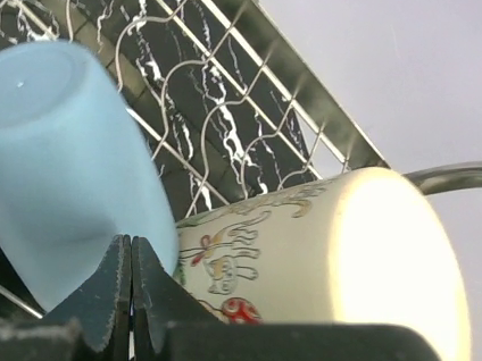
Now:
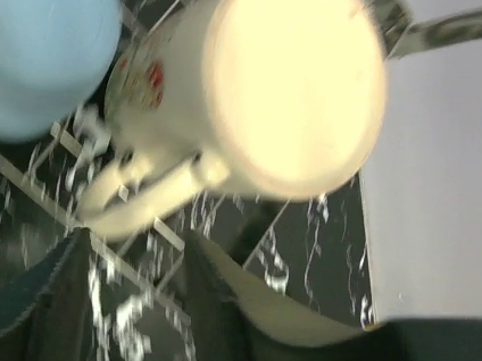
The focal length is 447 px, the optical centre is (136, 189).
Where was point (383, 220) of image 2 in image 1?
hidden
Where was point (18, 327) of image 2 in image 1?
on the gripper
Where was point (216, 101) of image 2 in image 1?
hidden
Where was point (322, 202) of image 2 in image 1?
hidden
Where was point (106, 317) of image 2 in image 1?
out of view
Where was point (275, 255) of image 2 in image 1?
out of view
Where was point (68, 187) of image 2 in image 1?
out of view
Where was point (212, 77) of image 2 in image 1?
hidden
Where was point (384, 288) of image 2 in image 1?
out of view
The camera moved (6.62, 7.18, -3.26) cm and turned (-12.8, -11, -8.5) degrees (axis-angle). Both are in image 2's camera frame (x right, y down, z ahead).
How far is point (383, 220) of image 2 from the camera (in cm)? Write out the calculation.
In image 1: hidden, so can't triangulate
Depth: about 44.6 cm
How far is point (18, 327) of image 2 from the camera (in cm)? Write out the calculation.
In image 1: it moves with the camera, so can't triangulate
Depth: about 7.6 cm
